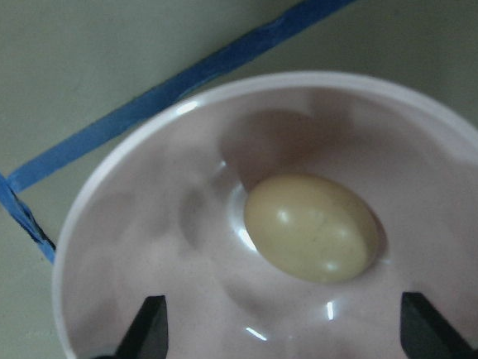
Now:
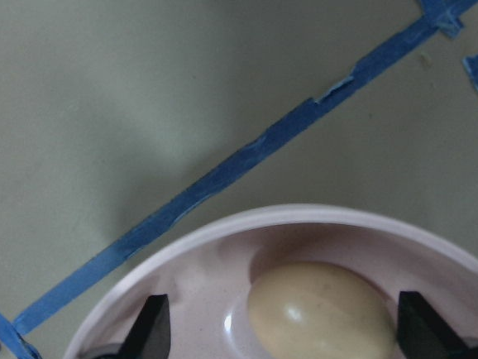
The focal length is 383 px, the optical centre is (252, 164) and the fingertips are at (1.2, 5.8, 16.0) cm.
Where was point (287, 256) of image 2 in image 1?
[283, 166]
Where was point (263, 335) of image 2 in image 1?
[254, 237]
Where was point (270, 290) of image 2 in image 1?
[263, 197]
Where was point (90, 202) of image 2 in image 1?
[94, 64]
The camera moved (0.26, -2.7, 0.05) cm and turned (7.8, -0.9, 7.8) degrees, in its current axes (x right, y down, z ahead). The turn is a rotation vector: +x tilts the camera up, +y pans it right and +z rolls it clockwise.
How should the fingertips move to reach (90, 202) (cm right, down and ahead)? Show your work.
Same point in image 1: (94, 64)
Lens distortion: small
Without the rotation = (94, 64) rotated by (-7.8, 0.9, -7.8) degrees = (96, 140)
Parallax in y = 140 − 202 = -62 px
Pixels from centre = 140 − 164 = -24 px
Depth = (focal length × move down − pixels from centre × move ahead) ÷ parallax = (383 × (-2.7) − (-24) × 0.05) ÷ (-62) = (-1034.1 − (-1.2)) ÷ (-62) = -1032.9 ÷ (-62) = 16.7 cm
Right of the camera = (x − centre x) × depth ÷ focal length = (90 − 252) × 16.7 ÷ 383 = -7.1 cm
Down from the camera = (y − centre y) × depth ÷ focal length = (202 − 164) × 16.7 ÷ 383 = 1.7 cm
From the fingertips = (right, down, depth) − fingertips = (-7.1, 1.7, 16.7) − (1.2, 5.8, 16.0) = (-8.3, -4.1, 0.7) cm
Would the fingertips close on that exact spot? no
